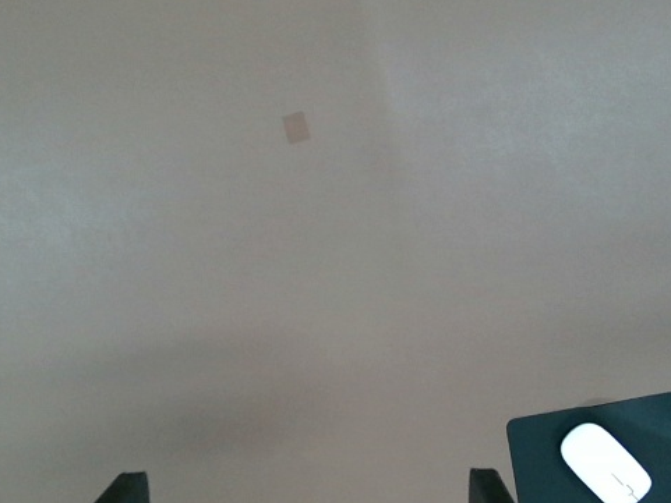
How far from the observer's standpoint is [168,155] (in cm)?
59.0

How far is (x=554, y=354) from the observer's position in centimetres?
58.9

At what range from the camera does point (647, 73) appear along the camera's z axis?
56.9 centimetres

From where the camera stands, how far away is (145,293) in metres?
0.600

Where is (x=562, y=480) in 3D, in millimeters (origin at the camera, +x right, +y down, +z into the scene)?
(258, 260, 594)

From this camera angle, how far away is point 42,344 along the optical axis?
1.993ft

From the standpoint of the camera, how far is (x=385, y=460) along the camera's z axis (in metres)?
0.602

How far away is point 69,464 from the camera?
615 millimetres

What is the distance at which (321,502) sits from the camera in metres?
0.608

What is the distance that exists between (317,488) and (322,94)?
439 millimetres

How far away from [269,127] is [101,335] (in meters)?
0.298

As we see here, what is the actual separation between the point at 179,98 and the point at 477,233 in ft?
1.152

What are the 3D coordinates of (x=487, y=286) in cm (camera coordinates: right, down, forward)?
(16.7, 3.8, 58.8)

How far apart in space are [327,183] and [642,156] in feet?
1.112

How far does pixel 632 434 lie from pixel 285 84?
545 millimetres

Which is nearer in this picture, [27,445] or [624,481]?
[624,481]

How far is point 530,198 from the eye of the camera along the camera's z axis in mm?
580

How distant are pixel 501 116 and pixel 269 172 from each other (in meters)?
0.253

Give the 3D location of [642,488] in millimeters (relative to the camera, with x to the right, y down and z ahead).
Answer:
(338, 261, 573)
